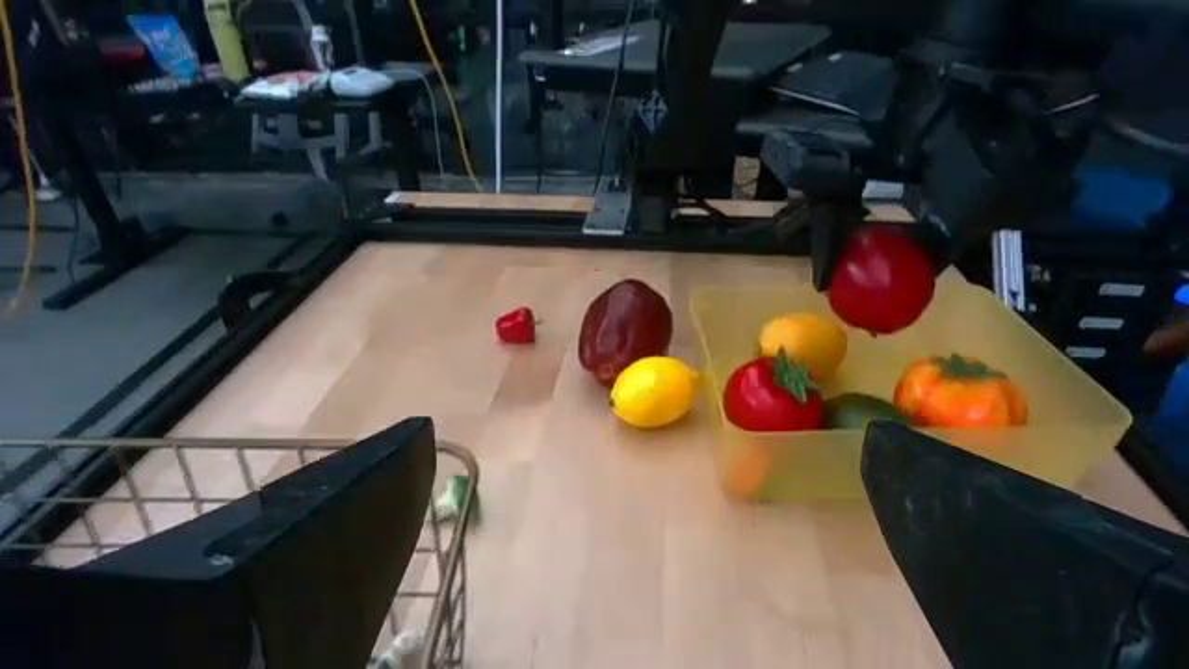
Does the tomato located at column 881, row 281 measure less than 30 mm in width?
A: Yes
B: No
B: No
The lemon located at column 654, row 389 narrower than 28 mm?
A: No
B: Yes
A: No
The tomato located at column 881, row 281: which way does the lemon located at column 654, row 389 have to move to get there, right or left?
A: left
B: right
B: right
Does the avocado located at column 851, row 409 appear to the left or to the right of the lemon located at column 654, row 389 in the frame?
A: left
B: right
B: right
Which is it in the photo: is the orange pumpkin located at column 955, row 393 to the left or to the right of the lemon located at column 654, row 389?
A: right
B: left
A: right
